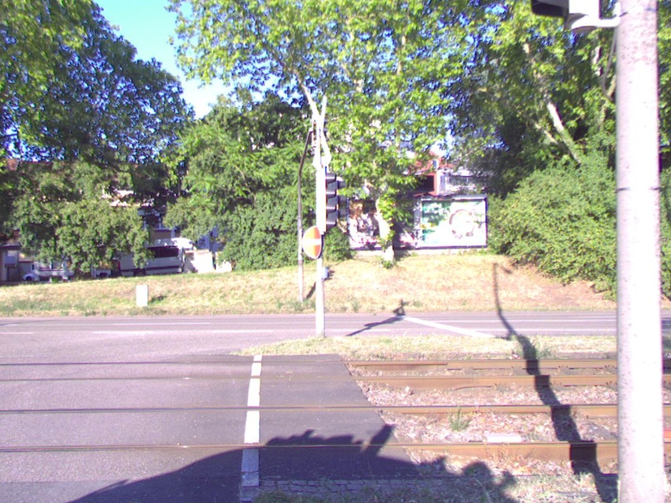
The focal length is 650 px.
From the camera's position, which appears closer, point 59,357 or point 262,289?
point 59,357

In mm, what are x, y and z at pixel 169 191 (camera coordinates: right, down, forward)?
(-12485, -4391, 48271)

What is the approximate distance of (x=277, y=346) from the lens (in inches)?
464

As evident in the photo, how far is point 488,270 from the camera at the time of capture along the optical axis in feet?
102

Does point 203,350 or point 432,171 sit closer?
point 203,350

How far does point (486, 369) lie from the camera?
10375 millimetres

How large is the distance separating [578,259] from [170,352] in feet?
70.4

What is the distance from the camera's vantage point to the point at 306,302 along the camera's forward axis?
2483 cm

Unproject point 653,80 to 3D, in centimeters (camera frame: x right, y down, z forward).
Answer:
(164, -87, 355)

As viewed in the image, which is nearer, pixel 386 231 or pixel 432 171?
pixel 386 231

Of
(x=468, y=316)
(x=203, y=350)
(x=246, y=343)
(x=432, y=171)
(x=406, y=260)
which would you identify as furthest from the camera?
(x=432, y=171)

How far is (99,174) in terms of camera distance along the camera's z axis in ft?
117

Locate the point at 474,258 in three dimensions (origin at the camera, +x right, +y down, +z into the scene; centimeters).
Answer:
(730, 37, 3530)

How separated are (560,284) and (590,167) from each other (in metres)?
5.56

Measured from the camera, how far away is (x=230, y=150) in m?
32.4

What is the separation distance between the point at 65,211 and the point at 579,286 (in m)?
24.9

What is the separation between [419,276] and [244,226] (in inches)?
407

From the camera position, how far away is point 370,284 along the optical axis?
28.8 m

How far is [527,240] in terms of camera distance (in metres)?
30.4

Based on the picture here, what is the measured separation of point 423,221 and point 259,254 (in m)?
9.20

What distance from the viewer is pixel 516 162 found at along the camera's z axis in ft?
163

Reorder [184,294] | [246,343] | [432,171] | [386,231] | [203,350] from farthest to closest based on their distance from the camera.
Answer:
[432,171]
[386,231]
[184,294]
[246,343]
[203,350]

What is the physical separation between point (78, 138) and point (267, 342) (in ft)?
82.6
